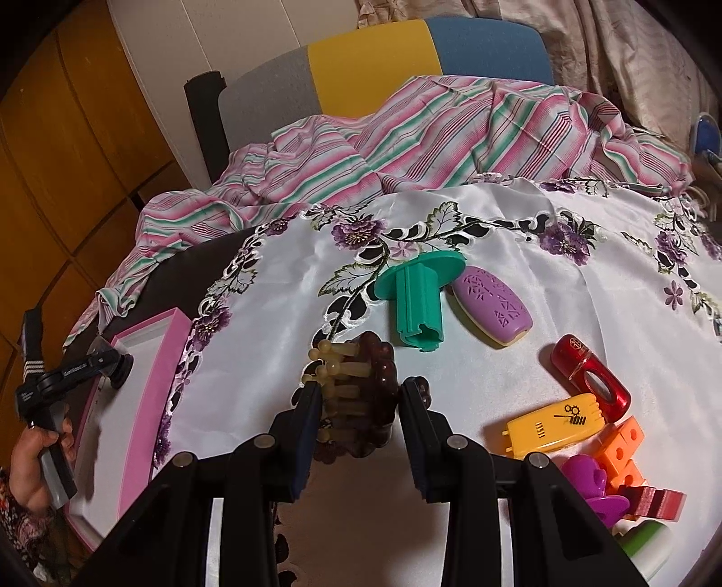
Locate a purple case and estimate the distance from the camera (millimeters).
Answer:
(494, 307), 179 millimeters

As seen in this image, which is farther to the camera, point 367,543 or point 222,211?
point 222,211

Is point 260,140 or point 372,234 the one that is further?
point 260,140

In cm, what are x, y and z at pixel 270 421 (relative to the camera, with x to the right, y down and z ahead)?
(-6.6, 7.9, 18.9)

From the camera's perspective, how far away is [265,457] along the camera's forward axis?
0.215ft

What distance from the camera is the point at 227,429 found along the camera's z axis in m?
0.19

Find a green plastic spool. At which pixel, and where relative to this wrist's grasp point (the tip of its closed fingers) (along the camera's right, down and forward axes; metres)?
(418,307), offset (0.038, -0.042, 0.051)

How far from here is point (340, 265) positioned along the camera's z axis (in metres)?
0.28

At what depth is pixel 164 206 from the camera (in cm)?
55.0

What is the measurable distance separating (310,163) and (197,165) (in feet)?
3.40

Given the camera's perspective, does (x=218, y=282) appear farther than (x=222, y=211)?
No

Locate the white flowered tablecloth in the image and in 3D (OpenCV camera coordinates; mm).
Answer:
(497, 235), at (141, -82, 250)

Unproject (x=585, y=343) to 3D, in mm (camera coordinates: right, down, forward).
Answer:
(173, 21, 158)

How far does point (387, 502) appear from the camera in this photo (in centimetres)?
13.5

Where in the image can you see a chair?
(375, 68)

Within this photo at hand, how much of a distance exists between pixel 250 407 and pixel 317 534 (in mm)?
112

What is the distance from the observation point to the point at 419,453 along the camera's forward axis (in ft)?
0.24

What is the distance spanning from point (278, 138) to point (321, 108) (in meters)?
0.19

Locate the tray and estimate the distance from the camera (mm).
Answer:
[149, 348], 296 mm

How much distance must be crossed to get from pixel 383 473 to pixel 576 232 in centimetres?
29.1

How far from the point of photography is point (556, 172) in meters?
0.33

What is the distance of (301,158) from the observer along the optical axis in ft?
1.88
